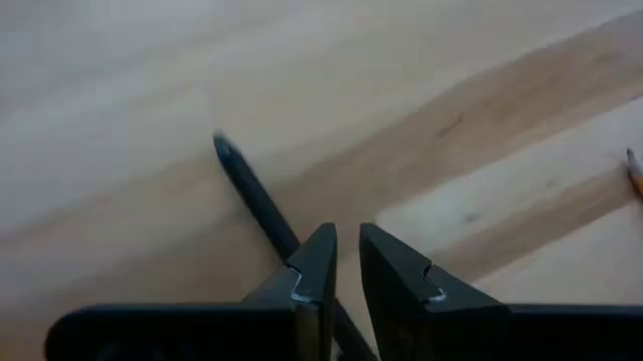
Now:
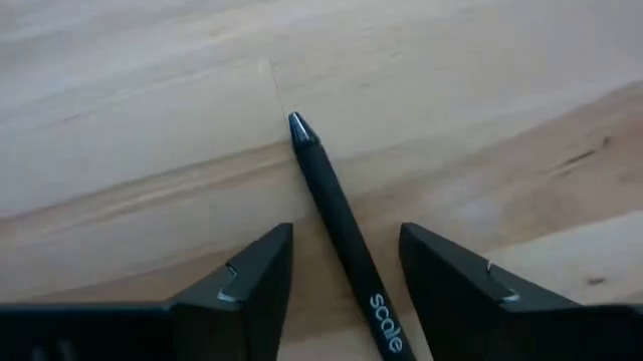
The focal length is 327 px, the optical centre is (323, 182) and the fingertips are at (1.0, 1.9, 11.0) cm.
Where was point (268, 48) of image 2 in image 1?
[201, 76]
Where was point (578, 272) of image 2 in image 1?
[459, 213]
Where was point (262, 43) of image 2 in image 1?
[197, 72]
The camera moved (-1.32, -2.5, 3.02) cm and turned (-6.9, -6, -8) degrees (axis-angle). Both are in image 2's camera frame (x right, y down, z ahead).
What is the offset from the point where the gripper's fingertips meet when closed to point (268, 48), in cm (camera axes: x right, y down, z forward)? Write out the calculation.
Match in image 1: (201, 76)
Lens distortion: small
Corrected for the turn = (201, 76) rotated by (6.9, 6, 8) degrees = (252, 20)
Shift in y = 20 − 48 = -28 px
Pixels from centre = 20 − 182 = -162 px
Depth = (focal length × move down − pixels from centre × move ahead) / shift = (327 × (-2.5) − (-162) × 3.02) / (-28) = (-817.5 − (-489.24)) / (-28) = -328.26 / (-28) = 11.7 cm
Right of the camera = (x − centre x) × depth / focal length = (268 − 323) × 11.7 / 327 = -2.0 cm
Down from the camera = (y − centre y) × depth / focal length = (48 − 182) × 11.7 / 327 = -4.8 cm
From the fingertips = (right, down, depth) − fingertips = (-2.0, -4.8, 11.7) − (1.0, 1.9, 11.0) = (-3.0, -6.7, 0.7) cm
Between the fingers? no
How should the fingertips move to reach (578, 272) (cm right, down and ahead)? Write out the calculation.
Match in image 1: (459, 213)
Lens distortion: small
Corrected for the turn = (459, 213) rotated by (6.9, 6, 8) degrees = (497, 196)
Shift in x = 497 − 578 = -81 px
Pixels from centre = 497 − 323 = 174 px
Depth = (focal length × move right − pixels from centre × move ahead) / shift = (327 × (-1.32) − 174 × 3.02) / (-81) = (-431.64 − 525.48) / (-81) = -957.12 / (-81) = 11.8 cm
Right of the camera = (x − centre x) × depth / focal length = (578 − 323) × 11.8 / 327 = 9.2 cm
Down from the camera = (y − centre y) × depth / focal length = (272 − 182) × 11.8 / 327 = 3.2 cm
From the fingertips = (right, down, depth) − fingertips = (9.2, 3.2, 11.8) − (1.0, 1.9, 11.0) = (8.2, 1.3, 0.8) cm
Between the fingers? no
